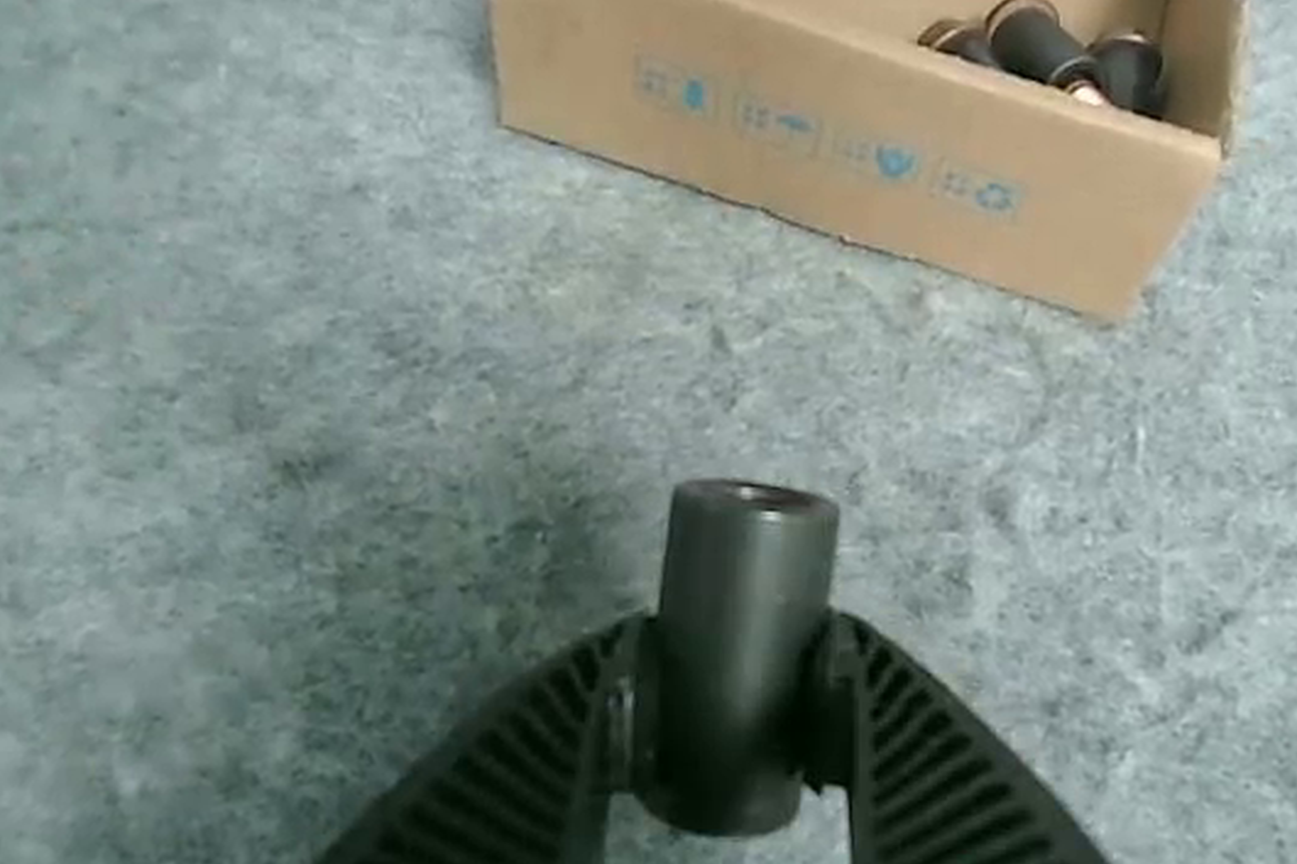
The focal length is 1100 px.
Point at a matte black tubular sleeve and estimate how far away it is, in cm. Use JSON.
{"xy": [752, 549], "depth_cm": 12.0}
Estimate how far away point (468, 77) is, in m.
0.27
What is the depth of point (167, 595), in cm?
18.5
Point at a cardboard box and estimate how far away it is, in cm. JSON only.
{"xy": [708, 15], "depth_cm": 21.4}
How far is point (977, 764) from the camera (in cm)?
10.2
